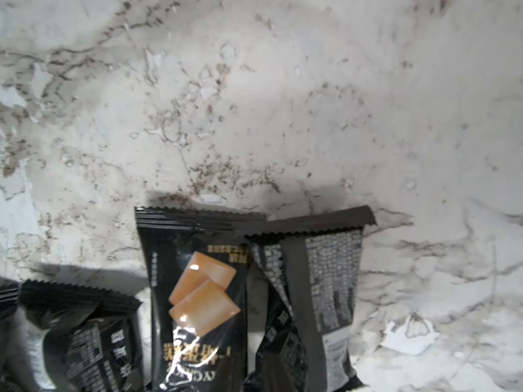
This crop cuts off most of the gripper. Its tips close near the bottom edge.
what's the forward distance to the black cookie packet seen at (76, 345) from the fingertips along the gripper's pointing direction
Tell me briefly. Around 10 mm to go.
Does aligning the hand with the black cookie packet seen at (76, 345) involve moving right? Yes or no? no
